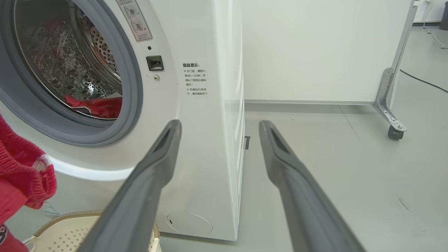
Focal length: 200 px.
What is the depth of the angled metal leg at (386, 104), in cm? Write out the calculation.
Actual size ≈ 24.0 cm
Edge pixels: (381, 78), (394, 138)
Size in pixels = √((394 - 381)² + (138 - 78)²) = 61 px
Distance from the camera = focal length · actual size / size in pixels = 200 · 24.0 / 61 = 78.7 cm
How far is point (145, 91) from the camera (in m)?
0.305
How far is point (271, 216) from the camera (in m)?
0.545
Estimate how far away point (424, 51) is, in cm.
147.4
